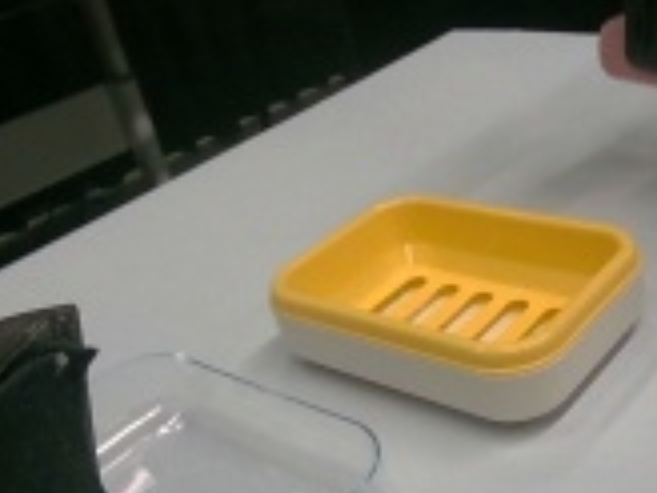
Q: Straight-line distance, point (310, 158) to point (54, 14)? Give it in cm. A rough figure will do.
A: 158
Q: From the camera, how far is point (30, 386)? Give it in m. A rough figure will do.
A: 0.08
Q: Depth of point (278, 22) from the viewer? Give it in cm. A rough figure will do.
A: 230
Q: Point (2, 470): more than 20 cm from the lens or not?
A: No
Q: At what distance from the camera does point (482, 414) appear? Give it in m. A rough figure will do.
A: 0.29
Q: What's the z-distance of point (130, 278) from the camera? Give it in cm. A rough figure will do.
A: 47
